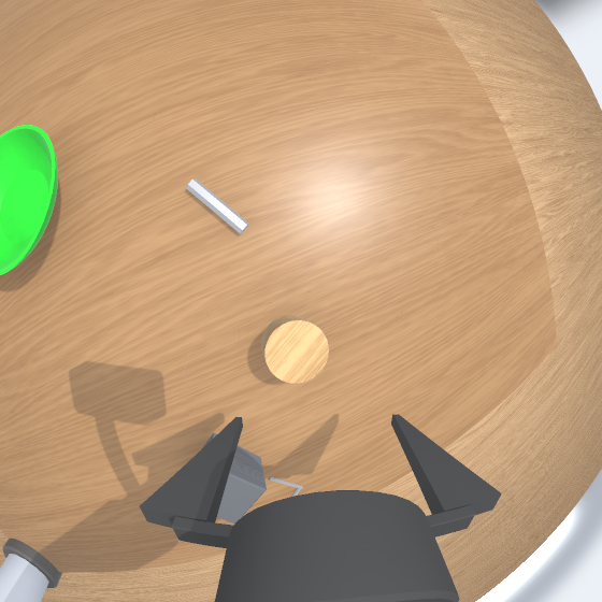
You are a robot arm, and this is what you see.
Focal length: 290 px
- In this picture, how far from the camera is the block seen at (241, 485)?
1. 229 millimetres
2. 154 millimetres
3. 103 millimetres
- 2.
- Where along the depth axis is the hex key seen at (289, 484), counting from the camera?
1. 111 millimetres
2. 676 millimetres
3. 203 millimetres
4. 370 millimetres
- 3.
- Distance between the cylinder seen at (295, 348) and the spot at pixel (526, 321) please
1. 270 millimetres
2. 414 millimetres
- 1.
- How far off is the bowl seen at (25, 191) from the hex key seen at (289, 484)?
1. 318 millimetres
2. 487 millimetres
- 1.
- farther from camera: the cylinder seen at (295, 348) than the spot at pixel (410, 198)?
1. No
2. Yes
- 1.
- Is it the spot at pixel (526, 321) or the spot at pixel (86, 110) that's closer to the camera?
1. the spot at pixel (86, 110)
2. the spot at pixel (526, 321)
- 1.
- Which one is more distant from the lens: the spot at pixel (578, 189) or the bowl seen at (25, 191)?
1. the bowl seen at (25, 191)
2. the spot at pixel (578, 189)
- 2.
